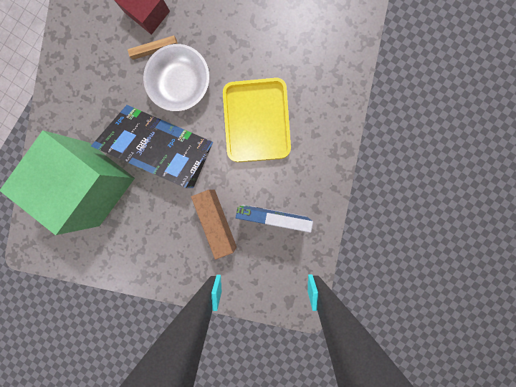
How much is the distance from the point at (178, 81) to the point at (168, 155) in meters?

0.096

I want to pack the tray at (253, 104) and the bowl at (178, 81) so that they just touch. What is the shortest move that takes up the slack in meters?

0.018

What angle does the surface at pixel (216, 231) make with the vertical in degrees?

90

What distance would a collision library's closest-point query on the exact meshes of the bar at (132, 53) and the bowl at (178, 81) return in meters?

0.011

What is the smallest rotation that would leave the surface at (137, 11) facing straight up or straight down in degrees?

0

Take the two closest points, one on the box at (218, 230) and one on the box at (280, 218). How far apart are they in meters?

0.020

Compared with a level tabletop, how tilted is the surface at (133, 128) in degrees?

28

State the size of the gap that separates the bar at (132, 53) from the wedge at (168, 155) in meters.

0.057

